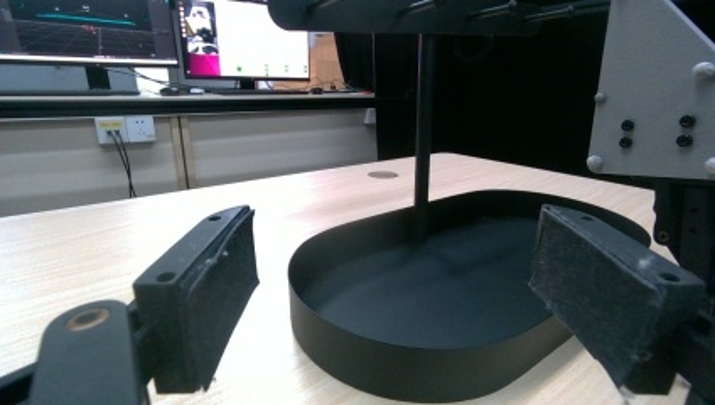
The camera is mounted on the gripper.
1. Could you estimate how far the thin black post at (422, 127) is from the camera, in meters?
Approx. 0.293 m.
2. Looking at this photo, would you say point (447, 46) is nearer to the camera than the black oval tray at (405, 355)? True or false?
False.
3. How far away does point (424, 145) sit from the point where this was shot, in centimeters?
Approx. 29.7 cm.
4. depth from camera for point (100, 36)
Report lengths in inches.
Approx. 56.1 in.
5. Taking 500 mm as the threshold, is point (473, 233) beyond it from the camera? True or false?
False.
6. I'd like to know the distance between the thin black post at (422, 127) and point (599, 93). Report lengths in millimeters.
Approx. 146 mm.
